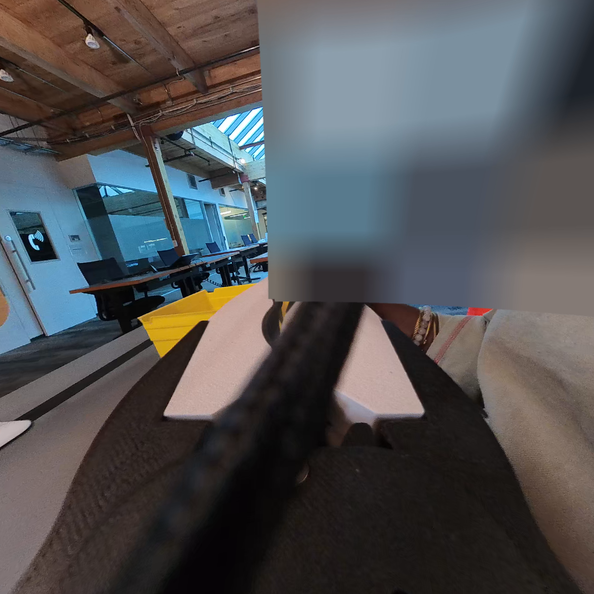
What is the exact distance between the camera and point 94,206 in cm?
478.9

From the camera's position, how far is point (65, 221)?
4.505 m

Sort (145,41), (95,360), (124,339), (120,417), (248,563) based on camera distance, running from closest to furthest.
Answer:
(248,563) < (120,417) < (95,360) < (124,339) < (145,41)

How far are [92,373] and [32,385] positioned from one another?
127 mm

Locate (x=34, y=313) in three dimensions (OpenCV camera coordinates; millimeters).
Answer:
(-4095, 253, 3887)

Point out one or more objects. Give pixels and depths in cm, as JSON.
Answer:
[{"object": "sleeve", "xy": [530, 402], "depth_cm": 16.7}, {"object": "yellow bin", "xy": [183, 321], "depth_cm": 44.7}]

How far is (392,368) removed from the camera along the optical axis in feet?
0.246

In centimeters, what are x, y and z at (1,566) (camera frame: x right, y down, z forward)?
(-22.5, 20.5, 18.9)

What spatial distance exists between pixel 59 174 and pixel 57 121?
896 millimetres

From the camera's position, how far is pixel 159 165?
4.306 m

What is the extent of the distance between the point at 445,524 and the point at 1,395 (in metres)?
3.481

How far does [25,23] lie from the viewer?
8.412ft

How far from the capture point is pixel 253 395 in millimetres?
67

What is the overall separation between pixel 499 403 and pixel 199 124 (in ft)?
17.027

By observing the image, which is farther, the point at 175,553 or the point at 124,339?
the point at 124,339

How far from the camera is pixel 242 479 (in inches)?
1.89

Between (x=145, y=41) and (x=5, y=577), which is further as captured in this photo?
(x=145, y=41)

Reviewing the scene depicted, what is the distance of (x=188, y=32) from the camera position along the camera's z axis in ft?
9.961
